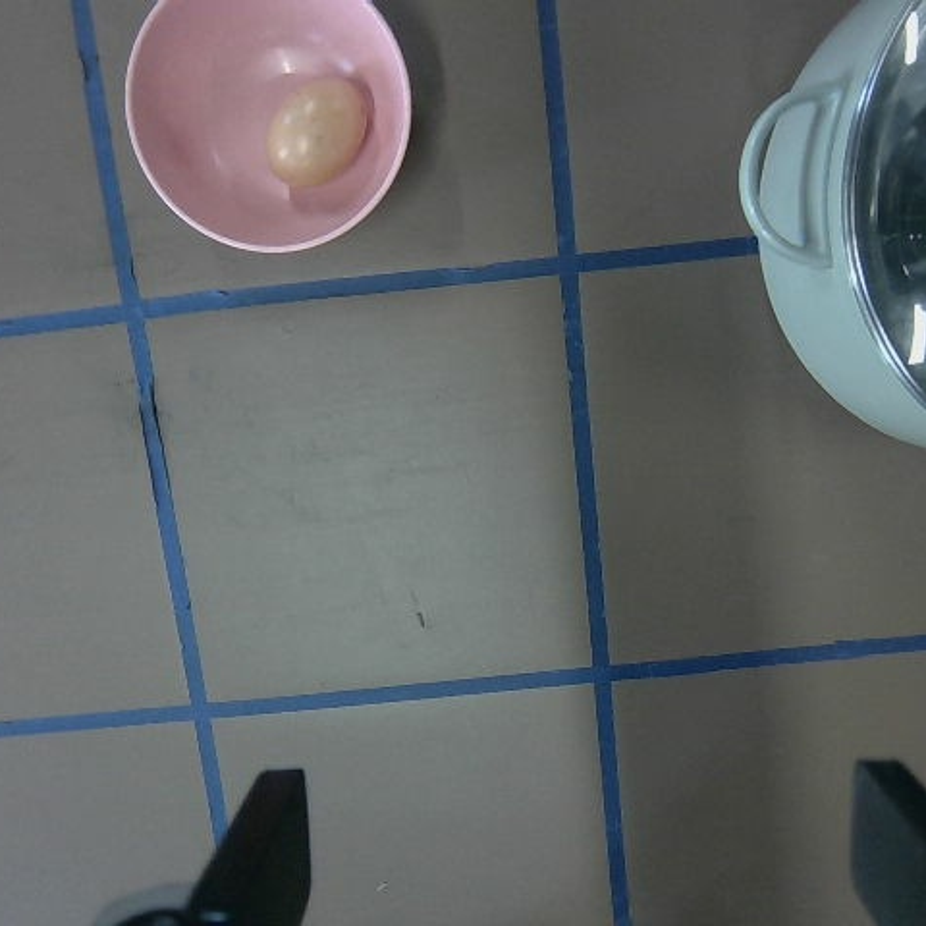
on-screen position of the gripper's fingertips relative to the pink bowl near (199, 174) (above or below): below
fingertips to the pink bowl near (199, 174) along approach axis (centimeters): 30.7
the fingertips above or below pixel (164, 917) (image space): above
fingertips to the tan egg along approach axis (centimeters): 29.4
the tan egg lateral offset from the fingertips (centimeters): left 10.2
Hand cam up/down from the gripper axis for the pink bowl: up
